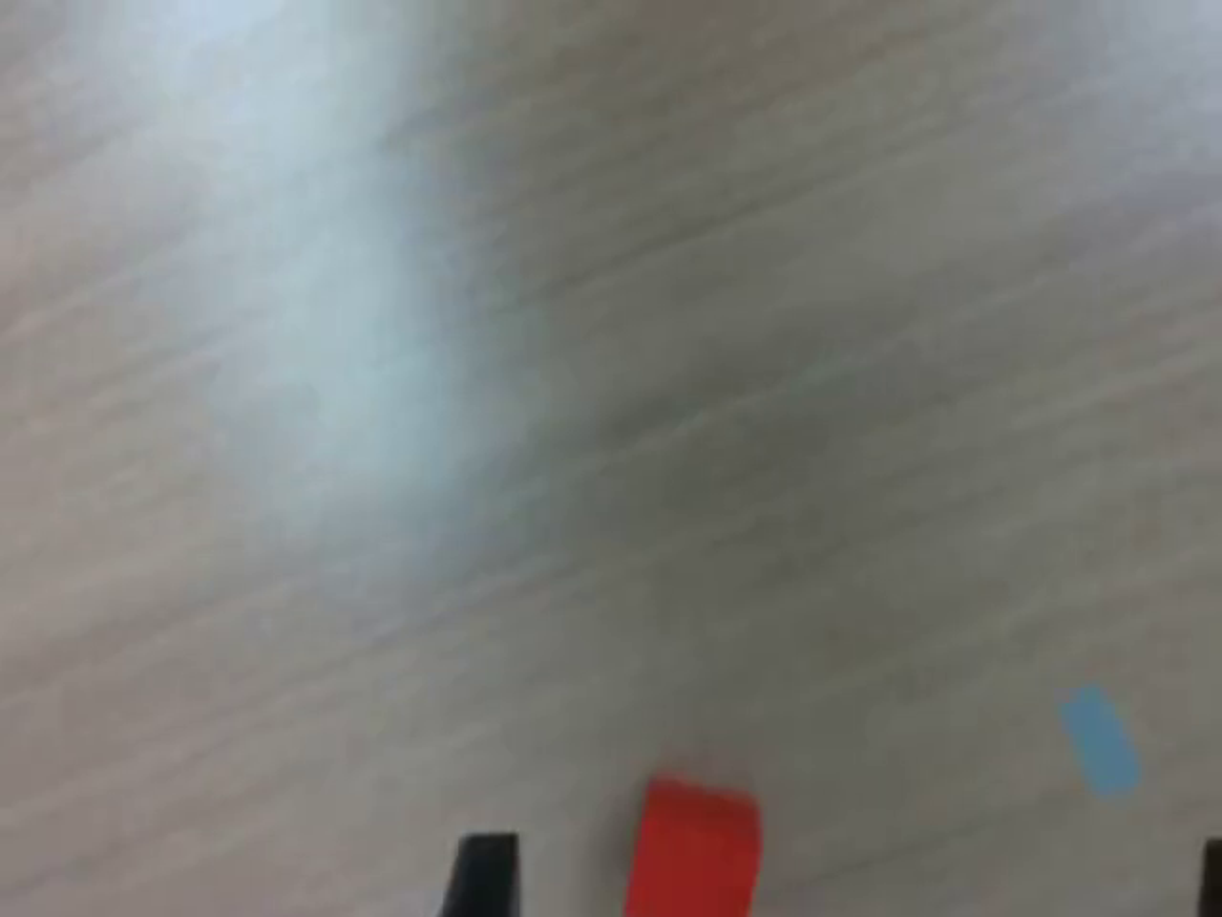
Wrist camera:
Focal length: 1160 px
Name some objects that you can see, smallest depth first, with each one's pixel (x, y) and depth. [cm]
- red block: [697, 851], 24.4 cm
- blue tape piece: [1110, 765], 26.1 cm

